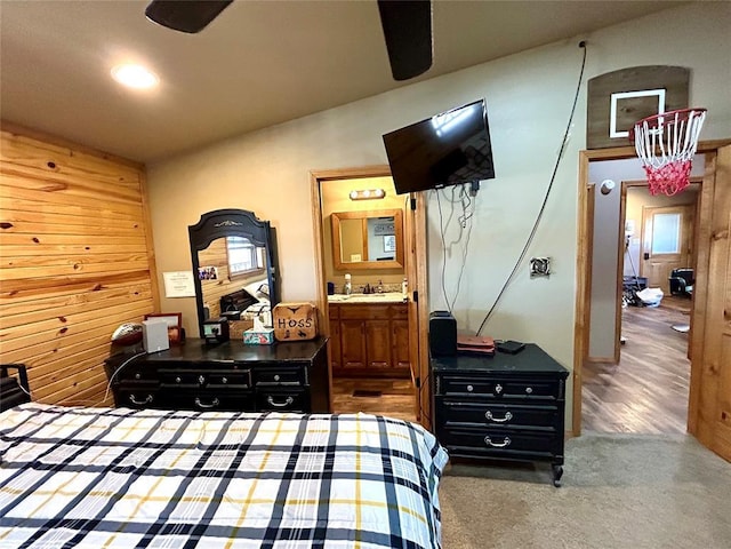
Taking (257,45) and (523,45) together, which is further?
(523,45)

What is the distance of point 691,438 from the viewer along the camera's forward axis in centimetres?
238

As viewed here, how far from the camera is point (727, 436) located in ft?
7.06

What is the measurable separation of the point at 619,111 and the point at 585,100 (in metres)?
0.23

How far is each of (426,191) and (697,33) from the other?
1.91m

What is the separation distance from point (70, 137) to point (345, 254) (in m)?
2.63

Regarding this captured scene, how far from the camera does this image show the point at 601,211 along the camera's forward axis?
3848 millimetres

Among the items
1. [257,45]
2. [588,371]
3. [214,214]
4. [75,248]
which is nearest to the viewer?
[257,45]

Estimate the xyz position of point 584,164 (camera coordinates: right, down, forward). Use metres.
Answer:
(1.51, -0.76, 2.25)

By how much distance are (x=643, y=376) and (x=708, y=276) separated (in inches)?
67.5

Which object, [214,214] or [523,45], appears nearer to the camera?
[523,45]

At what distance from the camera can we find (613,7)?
1.93 meters

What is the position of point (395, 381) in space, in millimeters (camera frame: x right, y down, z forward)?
(334, 1177, 3580)

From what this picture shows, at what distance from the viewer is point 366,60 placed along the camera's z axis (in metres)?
1.91

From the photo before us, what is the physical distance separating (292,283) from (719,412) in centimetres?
315

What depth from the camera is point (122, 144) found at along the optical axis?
2.30 meters

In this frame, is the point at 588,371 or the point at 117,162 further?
the point at 588,371

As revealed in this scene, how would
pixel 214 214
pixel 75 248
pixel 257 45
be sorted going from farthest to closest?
pixel 214 214, pixel 75 248, pixel 257 45

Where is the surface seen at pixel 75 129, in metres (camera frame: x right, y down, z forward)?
(-1.78, -0.89, 2.00)

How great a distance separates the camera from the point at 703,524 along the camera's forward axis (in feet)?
5.55

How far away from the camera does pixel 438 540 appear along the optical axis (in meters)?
1.06

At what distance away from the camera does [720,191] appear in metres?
2.14

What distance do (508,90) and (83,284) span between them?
321cm
